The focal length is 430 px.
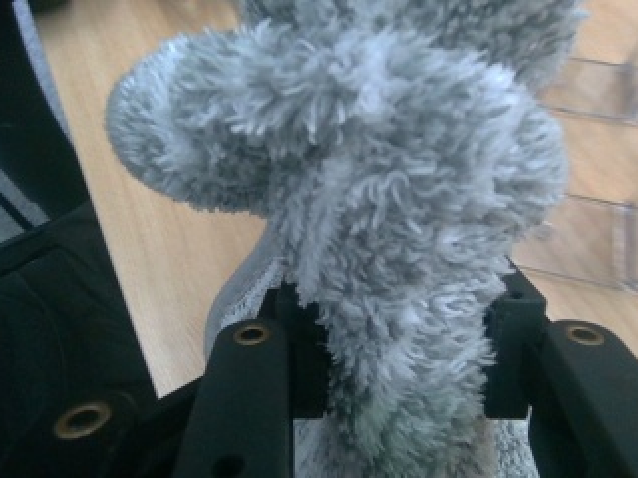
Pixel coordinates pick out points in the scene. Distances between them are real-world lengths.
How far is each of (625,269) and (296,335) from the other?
0.630ft

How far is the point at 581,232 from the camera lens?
207mm

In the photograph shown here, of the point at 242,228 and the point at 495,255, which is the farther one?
the point at 242,228

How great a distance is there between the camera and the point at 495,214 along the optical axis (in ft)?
0.218

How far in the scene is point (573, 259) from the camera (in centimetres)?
20.1

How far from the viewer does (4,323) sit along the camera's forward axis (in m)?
0.286

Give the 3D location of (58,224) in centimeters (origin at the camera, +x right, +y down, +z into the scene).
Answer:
(-20.3, -1.2, 35.5)

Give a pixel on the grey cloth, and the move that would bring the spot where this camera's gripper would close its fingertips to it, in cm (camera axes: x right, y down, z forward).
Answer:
[369,200], offset (-1.0, -1.2, -4.5)

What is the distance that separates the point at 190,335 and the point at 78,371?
5.12 inches

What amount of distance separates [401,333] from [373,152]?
30 mm

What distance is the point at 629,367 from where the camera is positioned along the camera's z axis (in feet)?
0.197

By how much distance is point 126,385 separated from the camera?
293 millimetres

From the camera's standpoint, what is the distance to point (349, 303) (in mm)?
73

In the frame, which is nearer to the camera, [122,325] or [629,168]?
[629,168]

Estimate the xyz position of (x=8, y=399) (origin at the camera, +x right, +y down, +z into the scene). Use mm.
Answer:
(-175, 91, 259)

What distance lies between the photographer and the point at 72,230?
34.5 cm

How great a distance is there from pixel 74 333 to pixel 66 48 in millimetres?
189

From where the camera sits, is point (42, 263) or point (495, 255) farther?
point (42, 263)
